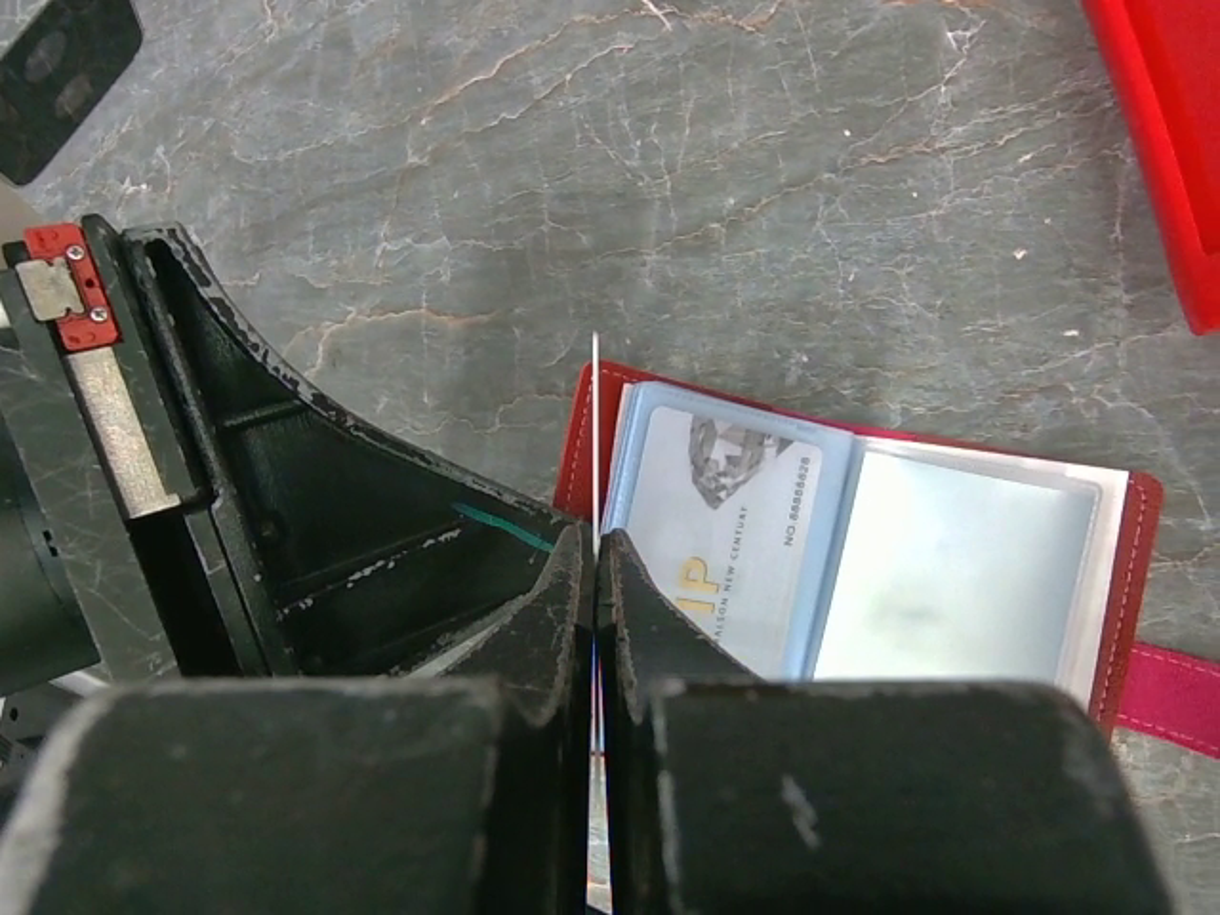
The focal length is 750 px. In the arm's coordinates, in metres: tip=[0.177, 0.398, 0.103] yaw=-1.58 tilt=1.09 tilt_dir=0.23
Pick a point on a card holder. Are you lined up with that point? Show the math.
Card holder: at (1138, 572)
Where the gripper would land if it went straight down: (718, 557)
Gap right in the image ≈ 0.108 m
Gap up in the image ≈ -0.007 m
Image right, in the arm's axes = (cos(yaw), sin(yaw)) = (cos(-1.58), sin(-1.58)) = (-0.009, -1.000)
Image up, in the arm's axes = (-sin(yaw), cos(yaw)) = (1.000, -0.009)
Move = gap right × image right + gap up × image up = 0.108 × (-0.009, -1.000) + (-0.007) × (1.000, -0.009) = (-0.008, -0.108) m
Goal = tip + move = (0.177, 0.398) + (-0.008, -0.108) = (0.169, 0.290) m
Length of the move = √((-0.008)² + (-0.108)²) = 0.108 m
Lined up (within 0.02 m)? 0.108 ≥ 0.02, so no
